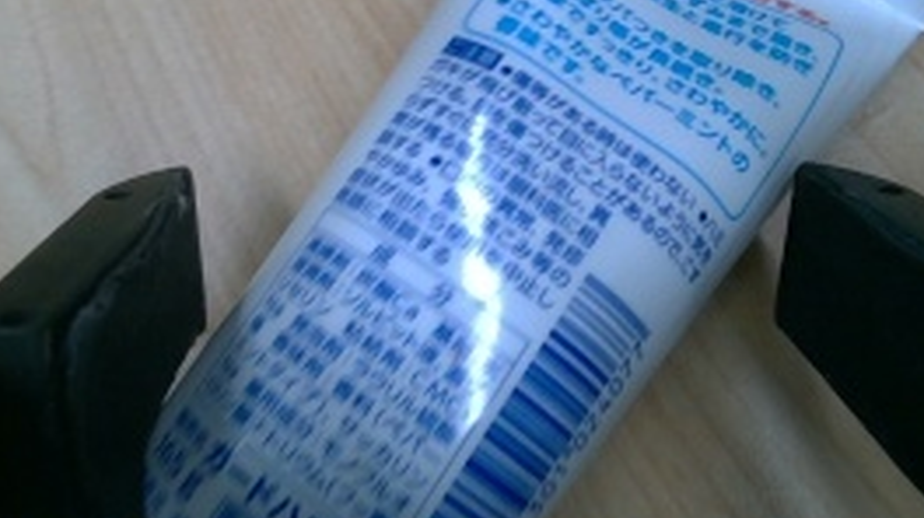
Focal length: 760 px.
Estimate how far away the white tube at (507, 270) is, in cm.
8.6
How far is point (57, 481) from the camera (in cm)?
6.1
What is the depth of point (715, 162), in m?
0.089
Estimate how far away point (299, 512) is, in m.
0.073
